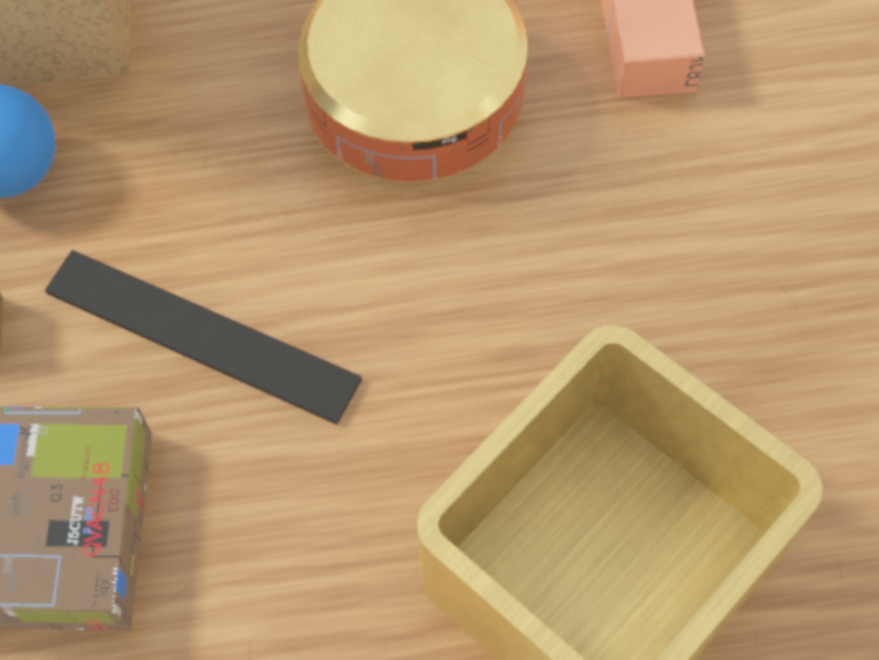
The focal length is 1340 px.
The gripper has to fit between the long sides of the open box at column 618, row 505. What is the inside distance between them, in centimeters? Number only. 7.1
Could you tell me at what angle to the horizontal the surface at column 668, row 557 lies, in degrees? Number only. 0
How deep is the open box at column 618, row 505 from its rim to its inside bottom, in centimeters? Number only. 4.8
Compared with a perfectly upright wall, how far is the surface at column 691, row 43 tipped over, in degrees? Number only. 90
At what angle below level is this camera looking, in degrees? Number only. 63
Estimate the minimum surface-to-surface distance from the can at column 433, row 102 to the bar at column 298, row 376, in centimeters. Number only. 7.5
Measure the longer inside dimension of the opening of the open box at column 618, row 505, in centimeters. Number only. 8.2
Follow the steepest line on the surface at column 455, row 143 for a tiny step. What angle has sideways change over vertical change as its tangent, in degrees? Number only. 0
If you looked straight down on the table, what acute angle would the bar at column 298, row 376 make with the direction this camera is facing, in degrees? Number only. 64
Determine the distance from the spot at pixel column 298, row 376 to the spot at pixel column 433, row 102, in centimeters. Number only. 10.9
